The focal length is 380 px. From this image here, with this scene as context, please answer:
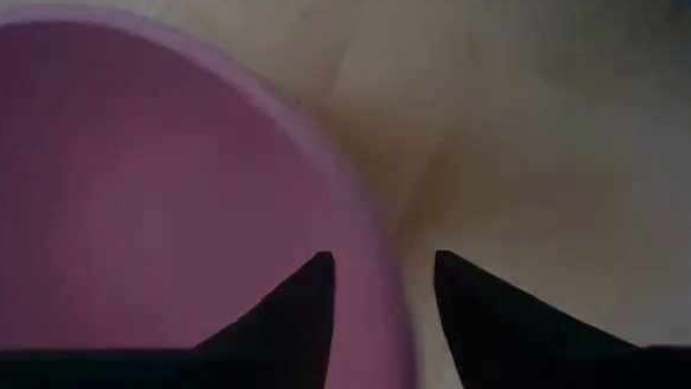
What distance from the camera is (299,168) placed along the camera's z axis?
0.132m

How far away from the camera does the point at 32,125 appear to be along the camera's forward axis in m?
0.137

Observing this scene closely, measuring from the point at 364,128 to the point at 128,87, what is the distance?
8.4 centimetres

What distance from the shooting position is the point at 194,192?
142mm

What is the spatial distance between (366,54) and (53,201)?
0.129m

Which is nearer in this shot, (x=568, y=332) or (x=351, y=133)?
(x=568, y=332)

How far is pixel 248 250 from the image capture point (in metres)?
0.143

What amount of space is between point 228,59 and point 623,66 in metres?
0.125

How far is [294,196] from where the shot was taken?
5.30 inches

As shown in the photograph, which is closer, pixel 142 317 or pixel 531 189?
pixel 531 189

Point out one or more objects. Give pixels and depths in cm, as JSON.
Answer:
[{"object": "pink bowl", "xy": [151, 186], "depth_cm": 14.4}]

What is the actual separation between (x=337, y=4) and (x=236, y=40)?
0.127 ft

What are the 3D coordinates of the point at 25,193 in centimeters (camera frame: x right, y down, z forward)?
(-11.9, 0.0, 14.3)

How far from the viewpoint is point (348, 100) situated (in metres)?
0.132

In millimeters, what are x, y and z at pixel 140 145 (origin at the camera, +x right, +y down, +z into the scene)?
(-75, -18, 141)

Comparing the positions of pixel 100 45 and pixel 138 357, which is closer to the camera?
pixel 138 357

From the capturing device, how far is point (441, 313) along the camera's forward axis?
0.097 meters

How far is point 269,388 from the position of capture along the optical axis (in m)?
0.046
